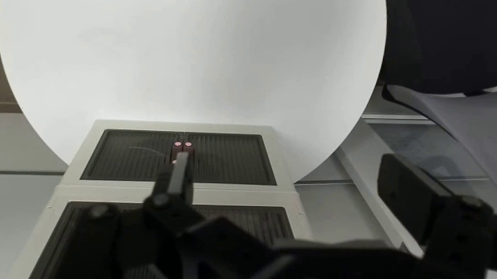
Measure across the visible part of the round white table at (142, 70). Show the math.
Actual size ~ 90.7 cm
Opposite edges: (4, 70), (378, 70)
Size in the image = 378 - 4 = 374 px
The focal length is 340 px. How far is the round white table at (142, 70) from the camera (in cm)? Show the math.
Depth = focal length * actual size / size in the image = 340 * 90.7 / 374 = 82.5 cm
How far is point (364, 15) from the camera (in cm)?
78.5
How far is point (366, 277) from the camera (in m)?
0.085
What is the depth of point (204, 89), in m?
0.851
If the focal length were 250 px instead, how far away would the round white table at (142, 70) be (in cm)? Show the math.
Depth = focal length * actual size / size in the image = 250 * 90.7 / 374 = 60.6 cm
